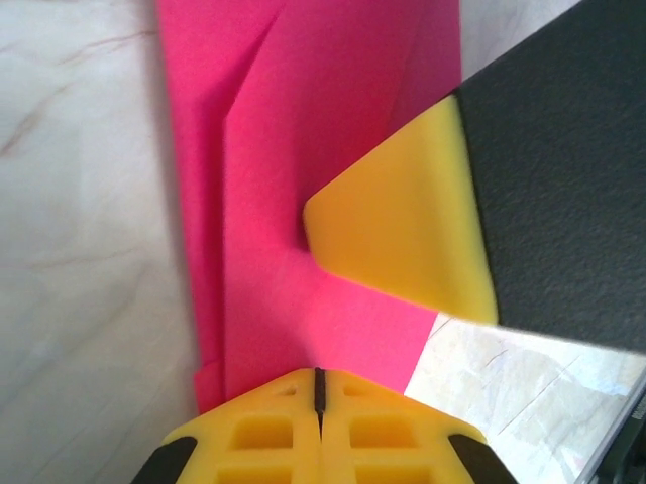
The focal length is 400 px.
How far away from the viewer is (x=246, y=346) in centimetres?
8.0

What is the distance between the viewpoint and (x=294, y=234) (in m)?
0.085

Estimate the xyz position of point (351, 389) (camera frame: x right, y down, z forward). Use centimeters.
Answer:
(0.7, 3.0, 8.0)

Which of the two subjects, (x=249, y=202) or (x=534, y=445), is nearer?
(x=249, y=202)

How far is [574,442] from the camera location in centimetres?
24.5

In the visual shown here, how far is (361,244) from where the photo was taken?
72 mm

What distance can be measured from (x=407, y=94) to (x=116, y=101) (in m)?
0.073

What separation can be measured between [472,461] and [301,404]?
3.0cm

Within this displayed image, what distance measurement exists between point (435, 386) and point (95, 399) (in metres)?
0.105

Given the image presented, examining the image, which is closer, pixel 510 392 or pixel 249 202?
pixel 249 202

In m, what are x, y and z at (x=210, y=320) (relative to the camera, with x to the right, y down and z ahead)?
(-0.020, 0.015, 0.075)

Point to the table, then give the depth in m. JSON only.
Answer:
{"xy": [81, 252], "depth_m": 0.062}

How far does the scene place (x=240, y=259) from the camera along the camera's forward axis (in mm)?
77

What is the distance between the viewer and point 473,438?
6.2cm

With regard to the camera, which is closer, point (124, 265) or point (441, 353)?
point (124, 265)

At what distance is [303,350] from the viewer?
3.57 inches

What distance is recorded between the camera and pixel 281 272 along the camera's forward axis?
0.083 meters
